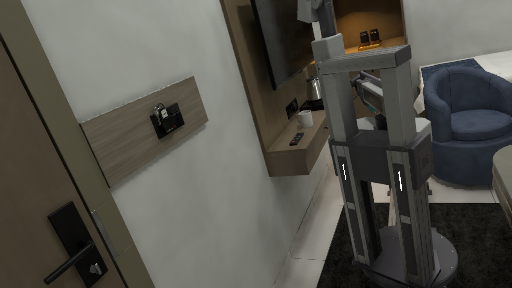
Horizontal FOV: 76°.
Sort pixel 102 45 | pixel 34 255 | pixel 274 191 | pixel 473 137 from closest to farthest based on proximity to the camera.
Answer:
pixel 34 255, pixel 102 45, pixel 274 191, pixel 473 137

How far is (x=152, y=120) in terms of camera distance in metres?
1.097

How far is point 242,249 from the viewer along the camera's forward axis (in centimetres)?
158.4

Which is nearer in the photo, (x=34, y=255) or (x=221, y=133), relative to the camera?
(x=34, y=255)

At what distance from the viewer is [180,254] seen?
47.01 inches

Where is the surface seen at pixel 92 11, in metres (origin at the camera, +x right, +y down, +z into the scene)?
(-0.481, -0.389, 0.958)

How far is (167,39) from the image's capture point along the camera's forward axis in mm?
1240

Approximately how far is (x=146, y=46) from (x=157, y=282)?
805 millimetres

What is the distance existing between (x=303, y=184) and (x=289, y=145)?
2.277 feet

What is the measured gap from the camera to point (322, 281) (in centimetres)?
184.4

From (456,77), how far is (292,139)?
1.458 meters

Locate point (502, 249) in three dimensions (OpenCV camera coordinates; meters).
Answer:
(1.302, 0.557, 1.721)

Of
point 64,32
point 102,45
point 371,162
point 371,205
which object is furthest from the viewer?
point 371,205

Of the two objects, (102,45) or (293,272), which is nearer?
(102,45)

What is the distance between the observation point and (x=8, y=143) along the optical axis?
28.53 inches

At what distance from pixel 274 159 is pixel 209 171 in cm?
55.3

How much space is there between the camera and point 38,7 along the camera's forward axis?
0.819 m

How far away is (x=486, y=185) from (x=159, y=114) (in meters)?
2.276

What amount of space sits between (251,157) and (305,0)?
82.3cm

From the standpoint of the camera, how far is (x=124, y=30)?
1.058 metres

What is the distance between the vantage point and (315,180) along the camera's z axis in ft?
8.937

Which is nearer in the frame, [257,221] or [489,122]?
[257,221]

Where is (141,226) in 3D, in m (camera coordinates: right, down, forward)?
(-0.367, 0.265, 1.046)
